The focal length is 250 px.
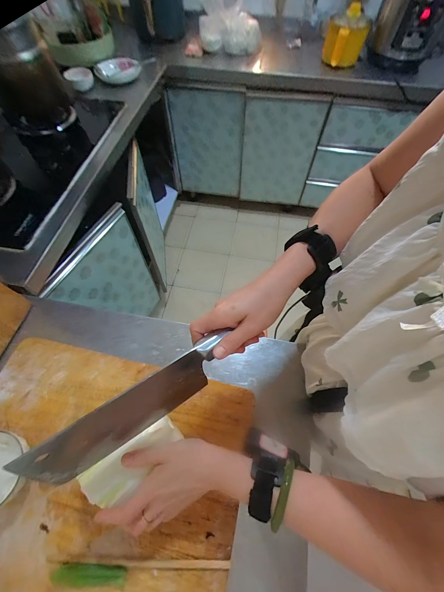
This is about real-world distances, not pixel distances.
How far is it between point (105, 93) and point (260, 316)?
1.27m

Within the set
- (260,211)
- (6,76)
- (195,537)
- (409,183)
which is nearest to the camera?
(409,183)

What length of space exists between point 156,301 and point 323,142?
1.27 meters

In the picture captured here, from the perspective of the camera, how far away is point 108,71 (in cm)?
114.0

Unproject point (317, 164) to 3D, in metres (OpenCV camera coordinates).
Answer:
(0.535, -0.730, 1.437)

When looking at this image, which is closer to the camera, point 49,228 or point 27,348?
point 27,348

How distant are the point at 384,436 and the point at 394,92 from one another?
68.99 inches

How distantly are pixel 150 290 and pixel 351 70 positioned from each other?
143.2 centimetres

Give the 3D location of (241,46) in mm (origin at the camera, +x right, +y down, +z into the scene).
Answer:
(103, -1283, 1372)

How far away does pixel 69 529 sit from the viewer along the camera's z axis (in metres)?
0.32

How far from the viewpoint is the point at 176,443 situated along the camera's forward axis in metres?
0.29

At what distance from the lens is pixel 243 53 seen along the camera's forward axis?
1.36 m

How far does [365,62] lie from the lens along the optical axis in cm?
126.6

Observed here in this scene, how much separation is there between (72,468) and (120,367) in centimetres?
19.0

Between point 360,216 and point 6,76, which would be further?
point 6,76

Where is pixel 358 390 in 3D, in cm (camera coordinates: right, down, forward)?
(13.3, 9.3, 23.5)

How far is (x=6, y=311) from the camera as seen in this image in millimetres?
486

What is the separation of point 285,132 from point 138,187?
87.8cm

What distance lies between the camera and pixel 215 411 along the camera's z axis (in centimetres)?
38.8

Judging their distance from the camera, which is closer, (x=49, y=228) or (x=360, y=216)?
(x=360, y=216)

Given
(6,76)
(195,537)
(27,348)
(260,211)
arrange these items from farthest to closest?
(260,211), (6,76), (27,348), (195,537)

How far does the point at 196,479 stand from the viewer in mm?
269

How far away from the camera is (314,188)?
5.378 ft
